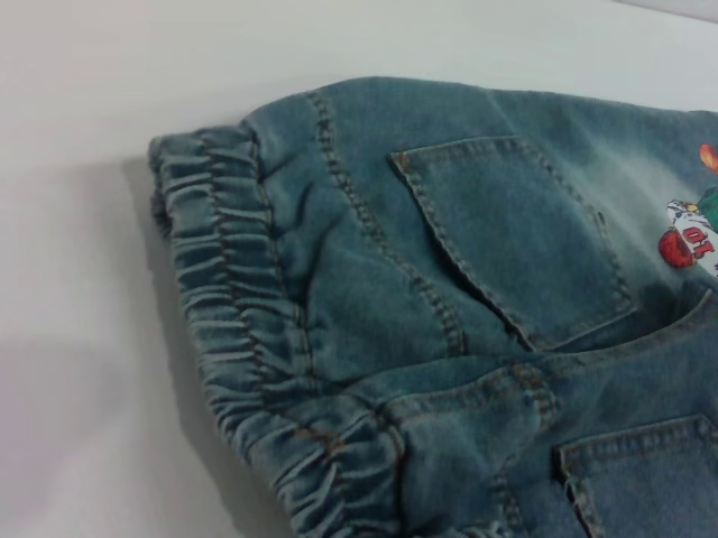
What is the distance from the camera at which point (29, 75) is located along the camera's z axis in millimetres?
273

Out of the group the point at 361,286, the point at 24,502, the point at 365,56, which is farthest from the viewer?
the point at 365,56

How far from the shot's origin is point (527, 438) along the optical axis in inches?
10.92

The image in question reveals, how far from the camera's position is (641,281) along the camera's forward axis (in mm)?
392

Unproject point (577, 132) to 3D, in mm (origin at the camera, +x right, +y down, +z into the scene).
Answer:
(143, -89, 438)

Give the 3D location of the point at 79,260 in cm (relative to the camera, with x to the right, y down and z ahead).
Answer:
(-9.8, -0.4, 24.7)

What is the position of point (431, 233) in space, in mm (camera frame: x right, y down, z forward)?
(38, -19, 331)

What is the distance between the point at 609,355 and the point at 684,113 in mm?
287

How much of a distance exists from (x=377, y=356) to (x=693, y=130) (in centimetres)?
38.4

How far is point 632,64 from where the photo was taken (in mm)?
541

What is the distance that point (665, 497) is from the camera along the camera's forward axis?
1.035 ft

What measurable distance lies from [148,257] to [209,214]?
2.9 centimetres

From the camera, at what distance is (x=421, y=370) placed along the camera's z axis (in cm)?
26.8

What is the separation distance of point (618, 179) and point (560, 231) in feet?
0.30

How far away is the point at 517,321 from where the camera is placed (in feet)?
1.03

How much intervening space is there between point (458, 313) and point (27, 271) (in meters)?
0.17

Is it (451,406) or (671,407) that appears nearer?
(451,406)

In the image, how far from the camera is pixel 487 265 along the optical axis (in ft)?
1.11

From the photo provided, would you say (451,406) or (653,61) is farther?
(653,61)

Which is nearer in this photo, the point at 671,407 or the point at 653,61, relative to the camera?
the point at 671,407

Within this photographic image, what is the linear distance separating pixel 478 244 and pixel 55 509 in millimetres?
221

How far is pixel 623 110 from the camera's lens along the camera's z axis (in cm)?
47.8

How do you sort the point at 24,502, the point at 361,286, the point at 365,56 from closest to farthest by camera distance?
1. the point at 24,502
2. the point at 361,286
3. the point at 365,56
